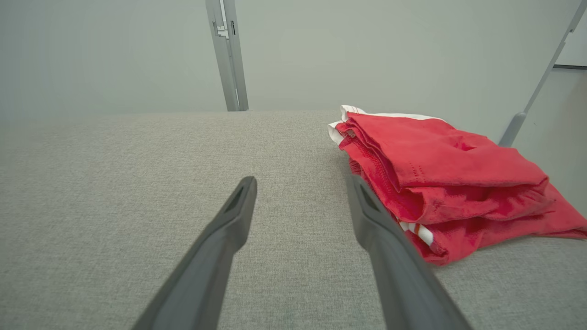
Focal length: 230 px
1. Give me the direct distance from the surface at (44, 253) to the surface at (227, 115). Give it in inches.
about 12.4 in
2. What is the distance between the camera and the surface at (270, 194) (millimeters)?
about 242 mm
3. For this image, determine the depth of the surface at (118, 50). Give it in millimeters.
about 661 mm
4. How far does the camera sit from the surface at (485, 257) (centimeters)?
about 18.8 cm
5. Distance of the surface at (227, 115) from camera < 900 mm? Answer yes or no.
yes
